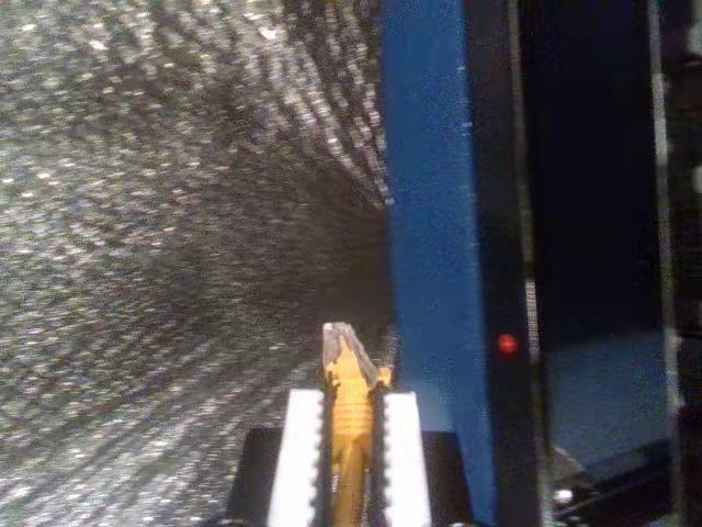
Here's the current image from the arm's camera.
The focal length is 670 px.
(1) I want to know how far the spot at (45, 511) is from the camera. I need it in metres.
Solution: Approx. 0.263 m.
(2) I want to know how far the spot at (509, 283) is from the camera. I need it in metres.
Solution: Approx. 0.387 m.
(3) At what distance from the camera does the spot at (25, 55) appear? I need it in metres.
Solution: Approx. 0.255 m.
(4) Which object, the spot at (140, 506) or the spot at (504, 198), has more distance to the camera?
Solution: The spot at (504, 198).
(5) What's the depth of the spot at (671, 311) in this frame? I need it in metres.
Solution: Approx. 0.288 m.
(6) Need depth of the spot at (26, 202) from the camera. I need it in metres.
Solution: Approx. 0.258 m.
